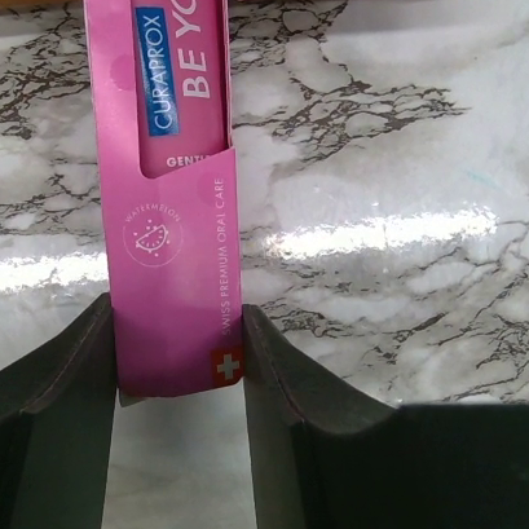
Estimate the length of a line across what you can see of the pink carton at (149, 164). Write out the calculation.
True size ≈ 3.5 cm
Edge pixels: (99, 168), (235, 159)
Apparent size = √((235 - 99)² + (168 - 159)²) = 136 px
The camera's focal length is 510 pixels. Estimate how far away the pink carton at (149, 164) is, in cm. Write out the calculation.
Distance = focal length · true size / apparent size = 510 · 3.5 / 136 = 13.1 cm
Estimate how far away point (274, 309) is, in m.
0.171
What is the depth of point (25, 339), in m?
0.165
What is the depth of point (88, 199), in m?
0.170
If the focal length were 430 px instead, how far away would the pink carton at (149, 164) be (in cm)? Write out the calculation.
Distance = focal length · true size / apparent size = 430 · 3.5 / 136 = 11.1 cm
